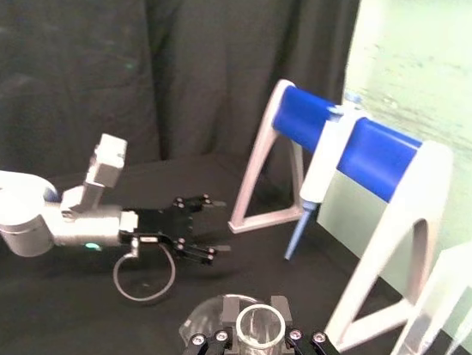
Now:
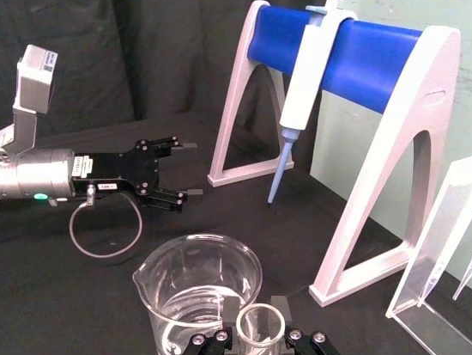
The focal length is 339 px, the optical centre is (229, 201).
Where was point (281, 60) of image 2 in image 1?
[302, 137]
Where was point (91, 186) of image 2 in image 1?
[135, 239]
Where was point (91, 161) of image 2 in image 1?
[136, 216]
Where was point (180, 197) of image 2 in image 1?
[211, 252]
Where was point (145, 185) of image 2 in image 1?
[182, 240]
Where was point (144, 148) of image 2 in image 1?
[181, 205]
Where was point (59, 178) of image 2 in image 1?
[110, 232]
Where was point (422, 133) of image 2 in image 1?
[421, 220]
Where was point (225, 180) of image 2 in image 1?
[245, 227]
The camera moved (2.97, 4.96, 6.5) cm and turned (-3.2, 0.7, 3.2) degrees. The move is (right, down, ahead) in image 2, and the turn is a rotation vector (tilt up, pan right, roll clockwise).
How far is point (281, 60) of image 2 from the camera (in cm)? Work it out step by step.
Match in image 1: (302, 137)
Lens distortion: small
Without the rotation = (302, 137) rotated by (3.2, -0.7, -3.2) degrees = (294, 113)
Parallax in y = 113 - 60 = 53 px
Pixels from centre = 113 - 201 = -88 px
Depth = (focal length * move down - pixels from centre * move ahead) / parallax = (339 * 4.96 - (-88) * 6.5) / 53 = (1681.44 - (-572)) / 53 = 2253.44 / 53 = 42.5 cm
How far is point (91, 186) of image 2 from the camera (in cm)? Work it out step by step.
Match in image 1: (135, 239)
Lens distortion: small
Without the rotation = (135, 239) rotated by (3.2, -0.7, -3.2) degrees = (133, 225)
Parallax in x = 133 - 91 = 42 px
Pixels from centre = 133 - 229 = -96 px
Depth = (focal length * move right - pixels from centre * move ahead) / parallax = (339 * 2.97 - (-96) * 6.5) / 42 = (1006.83 - (-624)) / 42 = 1630.83 / 42 = 38.8 cm
